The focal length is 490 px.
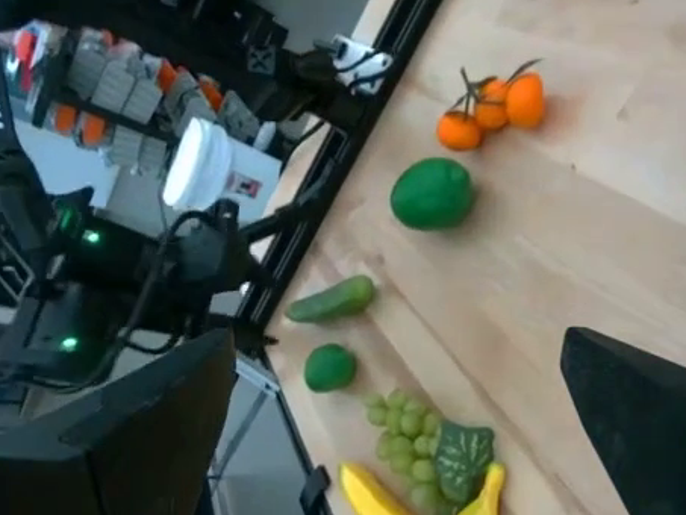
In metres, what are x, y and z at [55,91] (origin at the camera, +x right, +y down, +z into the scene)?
(-1.290, -0.743, 2.209)

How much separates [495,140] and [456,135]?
1.53 inches

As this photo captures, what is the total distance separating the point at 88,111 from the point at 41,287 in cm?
228.5

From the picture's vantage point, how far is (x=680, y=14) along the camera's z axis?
35.2cm

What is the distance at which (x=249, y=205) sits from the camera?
2.454 metres

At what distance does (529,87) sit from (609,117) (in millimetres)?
68

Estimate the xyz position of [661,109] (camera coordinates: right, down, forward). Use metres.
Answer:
(0.228, -0.106, 0.346)

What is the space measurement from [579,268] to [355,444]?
0.294m

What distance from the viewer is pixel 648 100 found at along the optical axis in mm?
355

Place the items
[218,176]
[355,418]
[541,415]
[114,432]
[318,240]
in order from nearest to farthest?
[114,432], [541,415], [355,418], [318,240], [218,176]

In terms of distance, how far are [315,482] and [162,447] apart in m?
0.519

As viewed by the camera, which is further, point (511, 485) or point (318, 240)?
point (318, 240)

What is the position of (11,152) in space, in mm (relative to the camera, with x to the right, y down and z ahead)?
(-252, -80, 373)

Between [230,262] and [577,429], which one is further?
[230,262]

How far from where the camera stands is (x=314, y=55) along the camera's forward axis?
59.5 cm

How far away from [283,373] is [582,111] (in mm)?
480

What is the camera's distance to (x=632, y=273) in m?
0.334

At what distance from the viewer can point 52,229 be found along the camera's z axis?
0.356 metres

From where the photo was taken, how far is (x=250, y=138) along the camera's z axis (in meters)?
2.807

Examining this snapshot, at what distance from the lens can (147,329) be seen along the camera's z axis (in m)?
0.409

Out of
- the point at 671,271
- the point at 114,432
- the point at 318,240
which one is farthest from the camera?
the point at 318,240

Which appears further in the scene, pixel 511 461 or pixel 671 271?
pixel 511 461

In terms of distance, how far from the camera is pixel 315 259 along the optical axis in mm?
679
